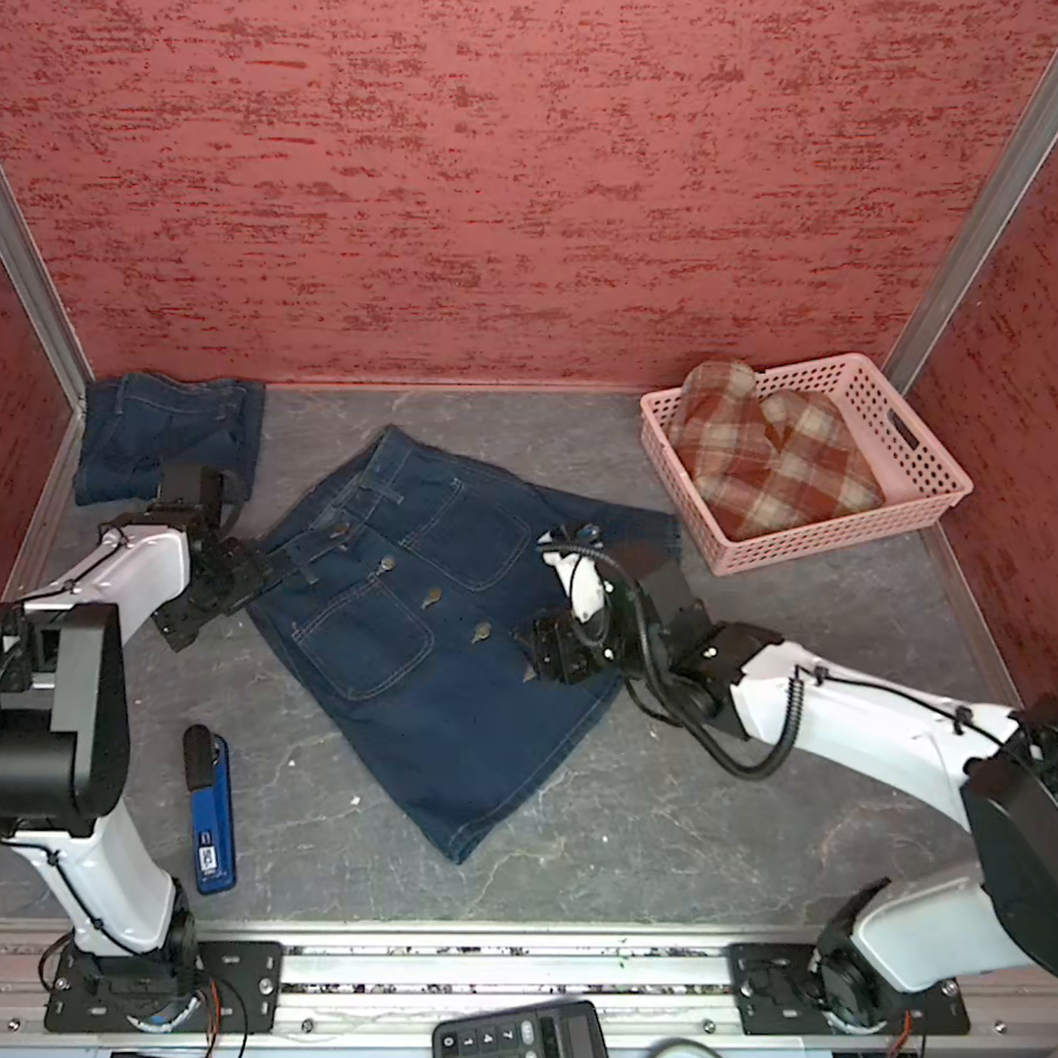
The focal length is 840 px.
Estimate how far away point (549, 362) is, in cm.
124.4
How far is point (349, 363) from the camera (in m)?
1.245
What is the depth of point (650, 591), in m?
0.667
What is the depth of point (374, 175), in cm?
100.0
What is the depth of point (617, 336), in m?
1.201
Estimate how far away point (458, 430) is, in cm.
119.3
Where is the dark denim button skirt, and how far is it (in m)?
(123, 411), 1.135 m
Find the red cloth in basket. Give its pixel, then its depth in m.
(737, 447), 1.070 m
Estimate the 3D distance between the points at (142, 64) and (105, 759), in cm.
74.0
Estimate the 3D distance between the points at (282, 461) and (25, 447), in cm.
33.6
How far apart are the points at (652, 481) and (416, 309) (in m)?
0.398
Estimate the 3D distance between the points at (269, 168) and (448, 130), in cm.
21.6
